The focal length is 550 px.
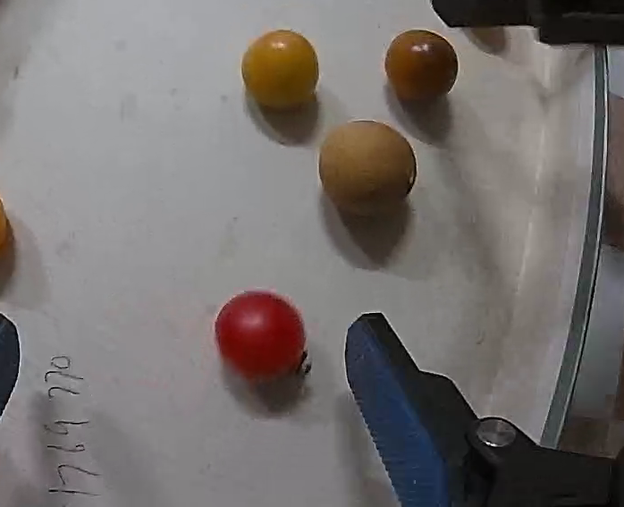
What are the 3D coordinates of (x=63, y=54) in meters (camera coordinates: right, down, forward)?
(-0.075, -0.061, 0.148)

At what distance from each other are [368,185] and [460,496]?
0.085m

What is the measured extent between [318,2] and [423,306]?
0.338 ft

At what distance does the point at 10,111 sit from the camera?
141 mm

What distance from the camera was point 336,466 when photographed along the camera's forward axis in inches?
5.76

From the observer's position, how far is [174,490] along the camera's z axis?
135mm

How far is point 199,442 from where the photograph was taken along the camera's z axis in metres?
0.139

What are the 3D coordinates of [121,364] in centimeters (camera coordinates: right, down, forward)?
(-4.9, 3.0, 13.7)

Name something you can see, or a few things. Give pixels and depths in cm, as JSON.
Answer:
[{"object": "red cherry tomato", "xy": [259, 334], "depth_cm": 13.0}, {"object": "shallow white tray", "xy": [141, 460], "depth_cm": 13.4}]

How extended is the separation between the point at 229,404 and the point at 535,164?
126 mm

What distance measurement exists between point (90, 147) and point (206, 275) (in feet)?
0.163

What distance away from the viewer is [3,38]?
0.145 metres

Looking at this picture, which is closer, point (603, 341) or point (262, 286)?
point (262, 286)

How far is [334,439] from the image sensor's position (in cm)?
14.7

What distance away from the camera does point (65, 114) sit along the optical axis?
0.145 metres

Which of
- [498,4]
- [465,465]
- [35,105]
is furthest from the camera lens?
[35,105]

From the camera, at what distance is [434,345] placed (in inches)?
6.24
